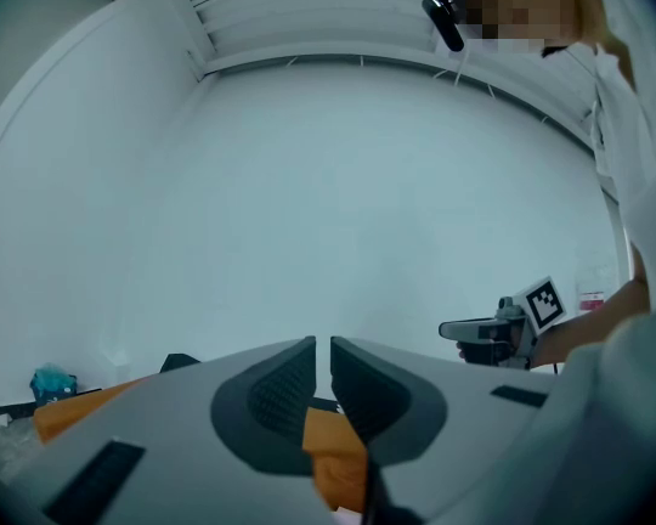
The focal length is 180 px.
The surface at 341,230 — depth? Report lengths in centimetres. 74.2 cm, roughly.
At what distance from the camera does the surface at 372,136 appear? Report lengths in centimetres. Around 79.7 cm.
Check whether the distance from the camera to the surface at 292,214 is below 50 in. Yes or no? Yes.
